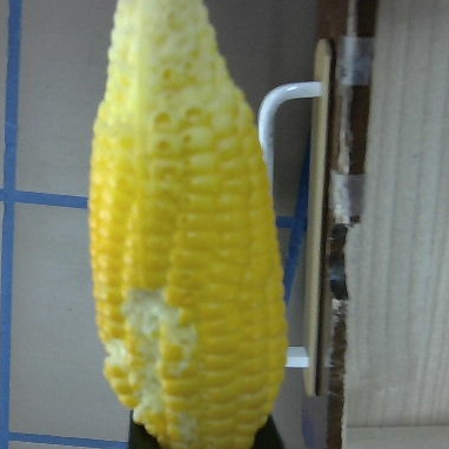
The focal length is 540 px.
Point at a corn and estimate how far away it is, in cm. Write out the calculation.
Position in the image: (187, 265)
Endpoints: (91, 240), (273, 225)
Size in the image = √((273 − 91)² + (240 − 225)²) = 183 px
Actual size ≈ 4.1 cm
Distance = focal length × actual size / size in the image = 540 × 4.1 / 183 = 12.1 cm
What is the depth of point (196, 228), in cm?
11.2
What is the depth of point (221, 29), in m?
0.414
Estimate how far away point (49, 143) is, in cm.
44.4
